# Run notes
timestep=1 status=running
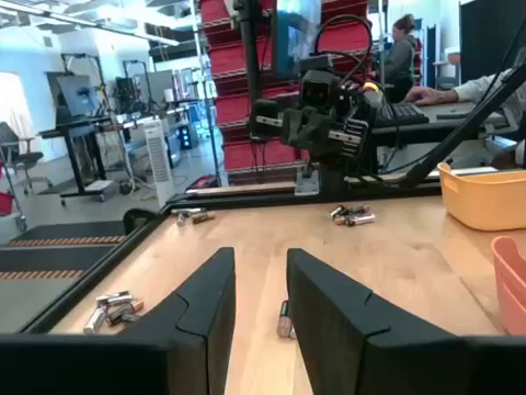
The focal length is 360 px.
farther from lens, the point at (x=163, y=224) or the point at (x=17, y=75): The point at (x=17, y=75).
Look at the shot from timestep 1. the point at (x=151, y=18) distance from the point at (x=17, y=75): 6.4 feet.
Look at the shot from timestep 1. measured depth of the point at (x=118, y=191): 15.2 feet.
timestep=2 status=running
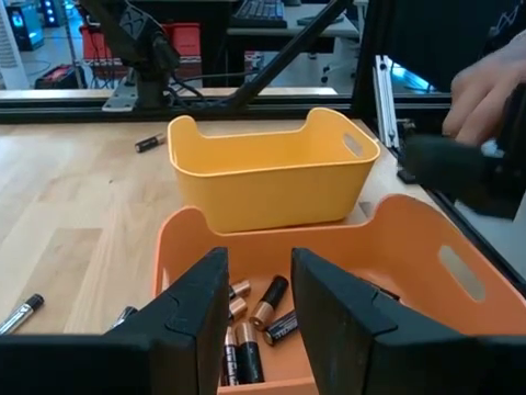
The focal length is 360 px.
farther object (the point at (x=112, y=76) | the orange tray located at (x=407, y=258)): The point at (x=112, y=76).
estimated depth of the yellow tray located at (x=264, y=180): 1.0 feet.
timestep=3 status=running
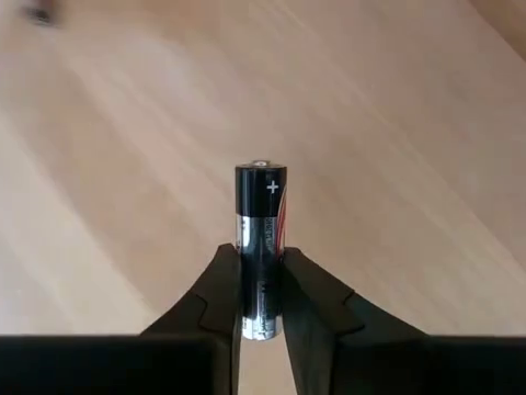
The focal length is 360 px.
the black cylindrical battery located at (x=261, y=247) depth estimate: 0.3 feet.
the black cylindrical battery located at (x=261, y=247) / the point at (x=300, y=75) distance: 0.3 feet.
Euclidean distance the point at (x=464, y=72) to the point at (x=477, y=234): 0.2 feet.
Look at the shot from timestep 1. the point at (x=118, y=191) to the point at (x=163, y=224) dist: 13.9 feet.
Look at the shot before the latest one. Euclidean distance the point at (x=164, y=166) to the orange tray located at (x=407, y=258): 1.0 feet.
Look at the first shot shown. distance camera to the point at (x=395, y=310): 0.2 feet.
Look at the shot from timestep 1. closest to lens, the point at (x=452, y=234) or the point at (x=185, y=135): The point at (x=452, y=234).
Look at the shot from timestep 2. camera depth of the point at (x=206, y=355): 0.2 feet.
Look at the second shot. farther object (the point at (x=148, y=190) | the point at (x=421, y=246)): The point at (x=148, y=190).
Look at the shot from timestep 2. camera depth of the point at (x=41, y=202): 1.3 feet.
